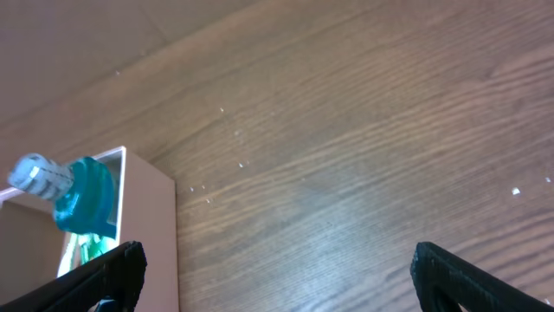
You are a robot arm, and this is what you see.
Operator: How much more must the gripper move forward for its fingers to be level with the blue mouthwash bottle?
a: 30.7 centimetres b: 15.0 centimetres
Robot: b: 15.0 centimetres
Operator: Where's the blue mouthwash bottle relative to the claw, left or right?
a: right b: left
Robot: b: left
